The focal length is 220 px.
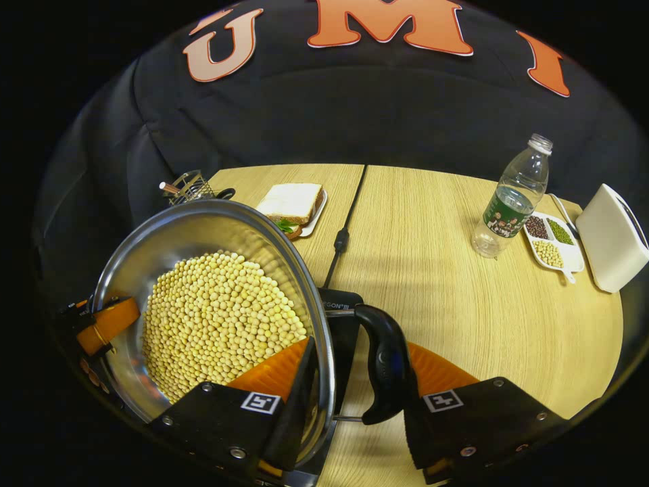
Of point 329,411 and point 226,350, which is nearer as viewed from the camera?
point 329,411

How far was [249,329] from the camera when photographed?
0.163 m

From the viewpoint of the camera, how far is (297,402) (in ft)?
0.223

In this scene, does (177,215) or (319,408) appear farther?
(177,215)

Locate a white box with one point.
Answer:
(614, 237)

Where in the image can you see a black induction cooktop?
(341, 304)

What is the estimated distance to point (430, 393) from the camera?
0.061 meters

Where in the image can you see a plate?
(312,222)

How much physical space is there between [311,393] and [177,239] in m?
0.202

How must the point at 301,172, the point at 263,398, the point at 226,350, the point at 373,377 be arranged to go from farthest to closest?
the point at 301,172 → the point at 226,350 → the point at 373,377 → the point at 263,398

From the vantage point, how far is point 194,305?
0.180 metres

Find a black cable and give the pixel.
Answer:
(347,216)

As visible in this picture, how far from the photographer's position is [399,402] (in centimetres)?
7.4

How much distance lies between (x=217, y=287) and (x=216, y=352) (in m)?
0.071

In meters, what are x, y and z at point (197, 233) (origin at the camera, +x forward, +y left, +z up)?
(0.192, 0.129, 0.012)

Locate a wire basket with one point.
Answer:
(188, 186)

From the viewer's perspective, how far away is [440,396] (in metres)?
0.055

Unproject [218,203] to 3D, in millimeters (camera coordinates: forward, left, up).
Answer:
(169, 92, 39)

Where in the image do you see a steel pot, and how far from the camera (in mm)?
(186, 237), 191 mm

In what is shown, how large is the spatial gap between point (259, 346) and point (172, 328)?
10.6 centimetres

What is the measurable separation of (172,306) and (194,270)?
5.3 cm

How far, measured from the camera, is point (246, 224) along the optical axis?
16.9 cm

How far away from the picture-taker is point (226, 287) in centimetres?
18.9
